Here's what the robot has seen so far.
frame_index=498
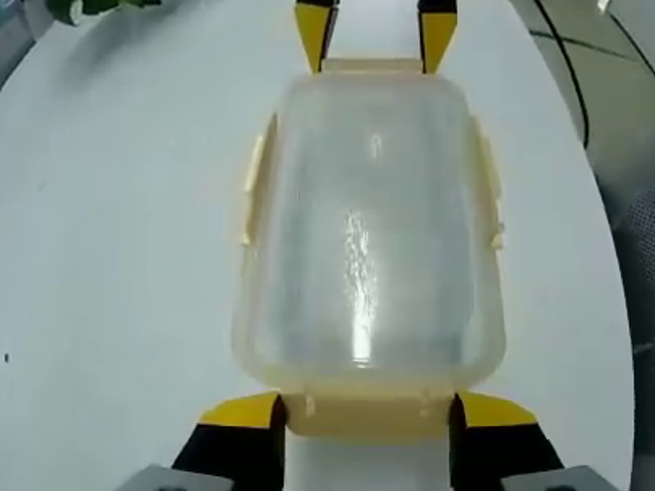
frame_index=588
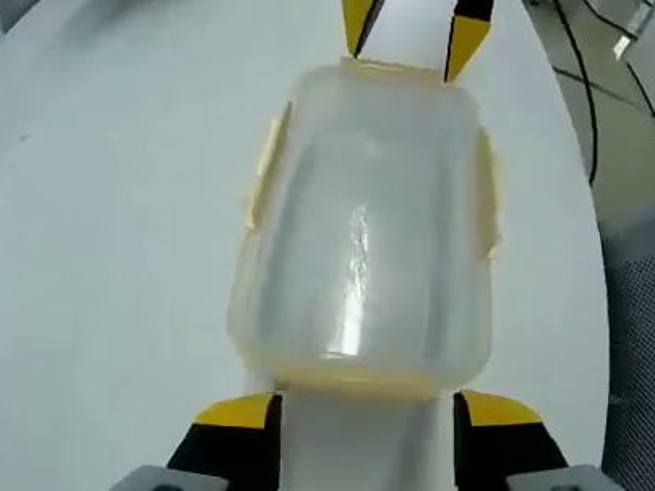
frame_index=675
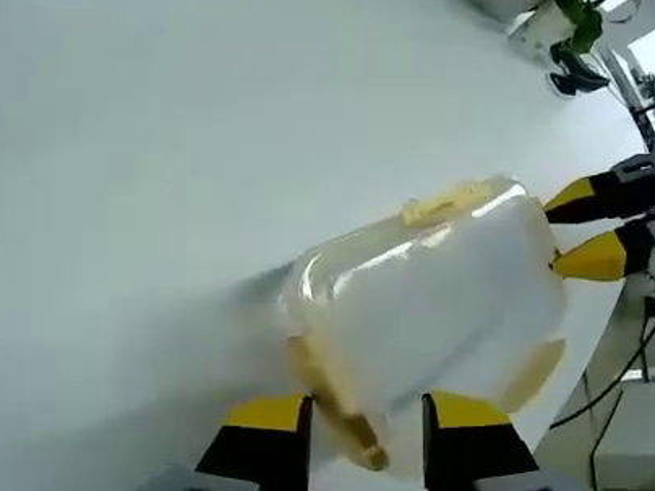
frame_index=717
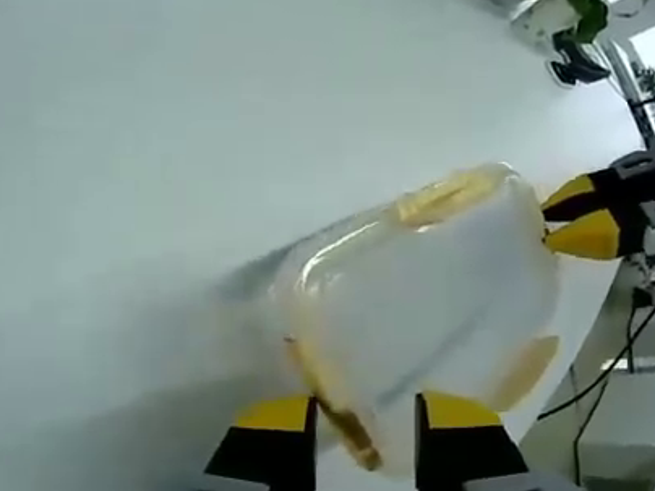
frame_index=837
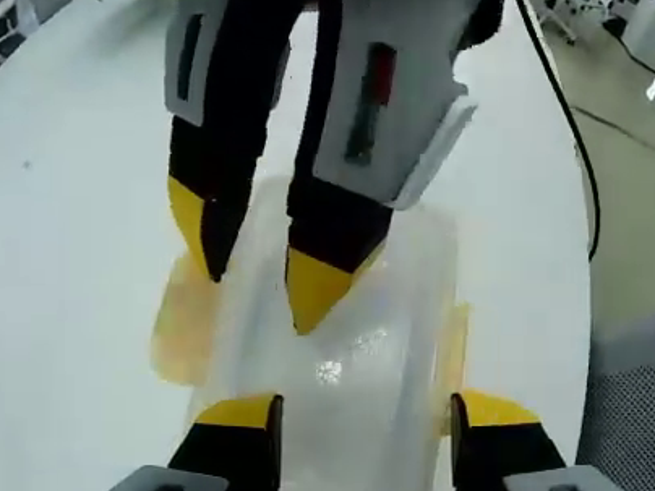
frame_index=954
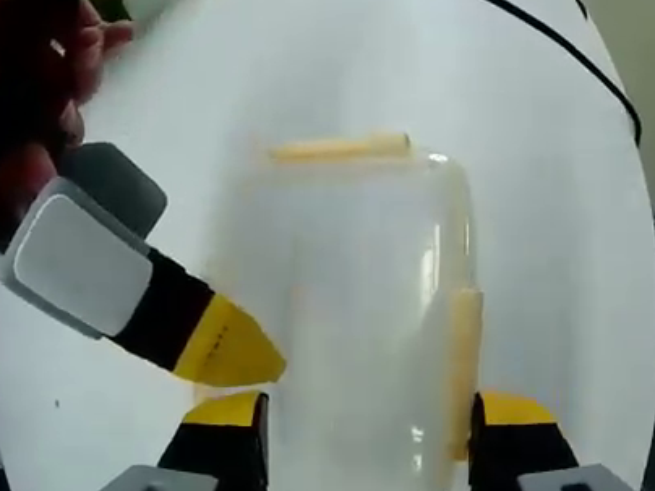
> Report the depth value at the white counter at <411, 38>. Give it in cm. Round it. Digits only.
22
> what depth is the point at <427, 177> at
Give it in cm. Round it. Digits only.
20
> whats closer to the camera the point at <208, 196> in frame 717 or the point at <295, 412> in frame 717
point at <295, 412> in frame 717
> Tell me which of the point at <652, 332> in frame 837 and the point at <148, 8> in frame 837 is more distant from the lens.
point at <148, 8> in frame 837
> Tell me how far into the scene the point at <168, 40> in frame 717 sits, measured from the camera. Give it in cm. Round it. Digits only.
17
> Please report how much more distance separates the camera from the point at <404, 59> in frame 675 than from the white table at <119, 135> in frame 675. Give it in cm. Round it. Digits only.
12
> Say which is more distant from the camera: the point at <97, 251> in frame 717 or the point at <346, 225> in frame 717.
point at <346, 225> in frame 717
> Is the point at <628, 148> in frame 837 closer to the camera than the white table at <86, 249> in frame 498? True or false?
false
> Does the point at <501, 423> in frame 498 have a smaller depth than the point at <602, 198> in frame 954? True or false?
true
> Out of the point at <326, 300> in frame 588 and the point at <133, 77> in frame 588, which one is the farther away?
point at <133, 77> in frame 588
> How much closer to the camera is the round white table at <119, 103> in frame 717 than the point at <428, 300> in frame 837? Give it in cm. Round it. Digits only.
6
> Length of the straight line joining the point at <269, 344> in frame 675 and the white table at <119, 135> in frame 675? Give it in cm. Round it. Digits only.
15
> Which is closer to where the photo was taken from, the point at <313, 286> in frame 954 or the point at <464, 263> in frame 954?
point at <464, 263> in frame 954
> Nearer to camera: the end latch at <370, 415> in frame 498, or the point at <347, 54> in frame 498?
end latch at <370, 415> in frame 498
